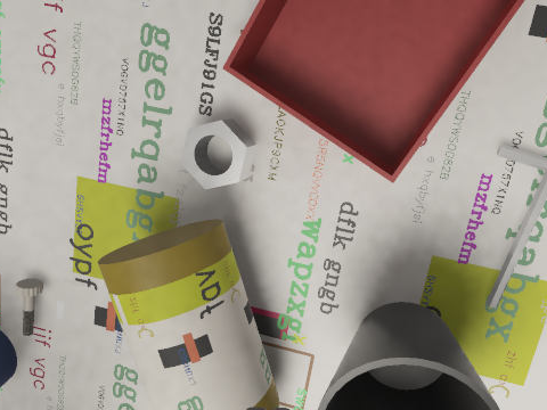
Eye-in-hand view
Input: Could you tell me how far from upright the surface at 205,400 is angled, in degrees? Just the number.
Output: 68
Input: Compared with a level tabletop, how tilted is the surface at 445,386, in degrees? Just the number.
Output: 81
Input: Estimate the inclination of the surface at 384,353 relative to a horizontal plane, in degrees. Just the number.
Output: 82
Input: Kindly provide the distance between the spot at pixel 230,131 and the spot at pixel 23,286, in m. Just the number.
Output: 0.166
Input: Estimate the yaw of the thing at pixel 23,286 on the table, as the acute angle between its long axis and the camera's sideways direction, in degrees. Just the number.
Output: 80
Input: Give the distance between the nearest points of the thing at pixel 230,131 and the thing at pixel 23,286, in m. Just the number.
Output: 0.129
